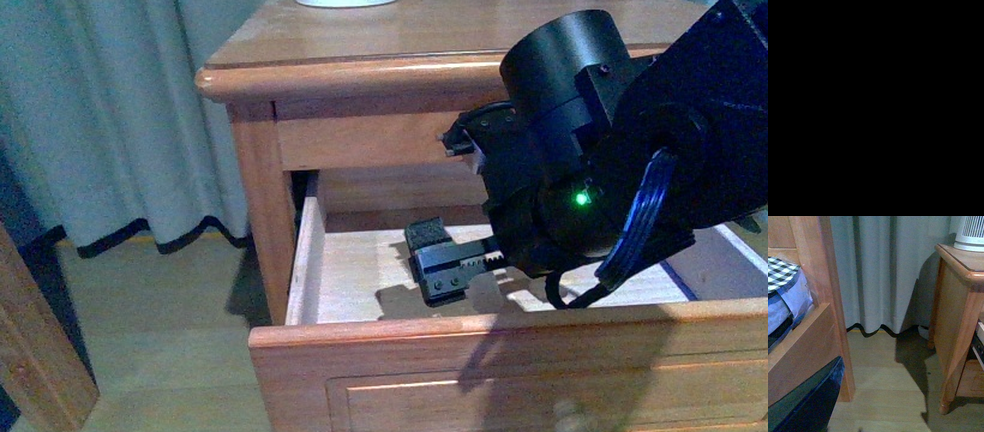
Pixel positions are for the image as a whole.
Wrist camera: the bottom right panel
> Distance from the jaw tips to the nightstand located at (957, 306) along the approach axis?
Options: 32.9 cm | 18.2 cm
32.9 cm
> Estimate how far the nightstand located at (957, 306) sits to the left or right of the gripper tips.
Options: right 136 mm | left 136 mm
right 136 mm
